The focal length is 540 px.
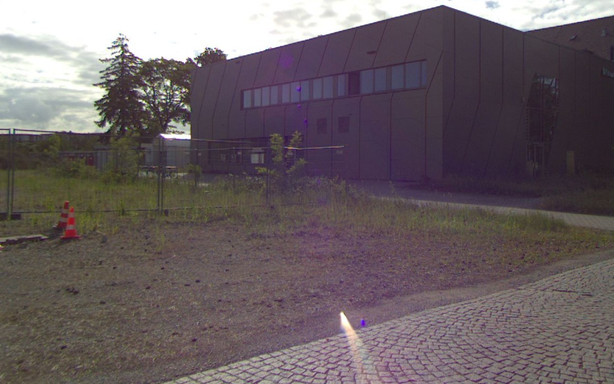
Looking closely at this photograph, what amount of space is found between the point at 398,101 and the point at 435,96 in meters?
2.77

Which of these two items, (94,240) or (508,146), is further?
(508,146)

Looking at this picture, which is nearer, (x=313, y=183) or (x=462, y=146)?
(x=313, y=183)

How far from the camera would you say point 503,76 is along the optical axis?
35.5 m

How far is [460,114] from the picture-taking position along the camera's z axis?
106ft

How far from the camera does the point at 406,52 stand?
1280 inches

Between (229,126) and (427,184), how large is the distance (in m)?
26.2

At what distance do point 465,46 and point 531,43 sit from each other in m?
8.35

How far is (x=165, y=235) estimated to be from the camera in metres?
9.66

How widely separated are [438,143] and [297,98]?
13.2 metres

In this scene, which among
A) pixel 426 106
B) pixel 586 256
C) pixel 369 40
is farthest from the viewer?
pixel 369 40

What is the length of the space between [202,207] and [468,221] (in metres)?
7.05

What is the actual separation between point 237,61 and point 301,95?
8.84 m

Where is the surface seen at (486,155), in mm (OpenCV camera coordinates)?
(11616, -2304, 34604)

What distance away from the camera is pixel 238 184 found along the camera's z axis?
69.4 ft

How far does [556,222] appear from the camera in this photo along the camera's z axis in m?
12.8

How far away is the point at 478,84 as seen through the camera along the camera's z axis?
33564mm

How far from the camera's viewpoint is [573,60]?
139 ft

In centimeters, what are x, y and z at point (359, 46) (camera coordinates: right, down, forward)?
(350, -927, 3536)

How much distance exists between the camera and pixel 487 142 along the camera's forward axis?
34517mm

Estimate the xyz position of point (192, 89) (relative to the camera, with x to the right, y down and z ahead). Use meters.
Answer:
(-11.28, -9.71, 52.78)

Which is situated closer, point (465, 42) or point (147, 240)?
point (147, 240)

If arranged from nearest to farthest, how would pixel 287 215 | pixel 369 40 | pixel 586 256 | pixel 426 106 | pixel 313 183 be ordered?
pixel 586 256 < pixel 287 215 < pixel 313 183 < pixel 426 106 < pixel 369 40
